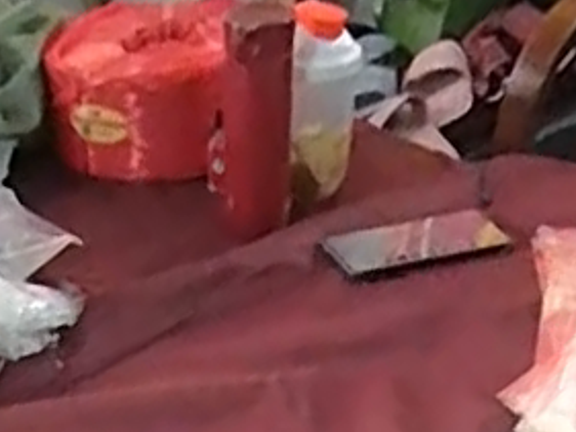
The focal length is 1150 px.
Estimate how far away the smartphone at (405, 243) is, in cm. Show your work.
Edge pixels: (330, 259), (499, 226)
True size across the line of sight: about 15.3 cm
Size in the image = sqrt((499 - 330)^2 + (259 - 226)^2) = 172 px
Depth = focal length * true size / size in the image = 1150 * 15.3 / 172 = 102.3 cm
